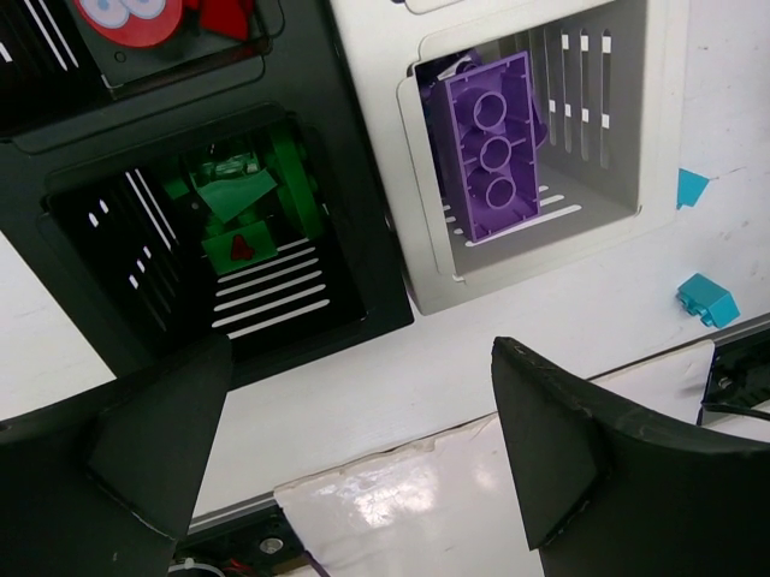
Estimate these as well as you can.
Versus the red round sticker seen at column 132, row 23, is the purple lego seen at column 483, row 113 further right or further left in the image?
right

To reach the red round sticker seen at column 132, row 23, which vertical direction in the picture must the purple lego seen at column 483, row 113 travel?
up

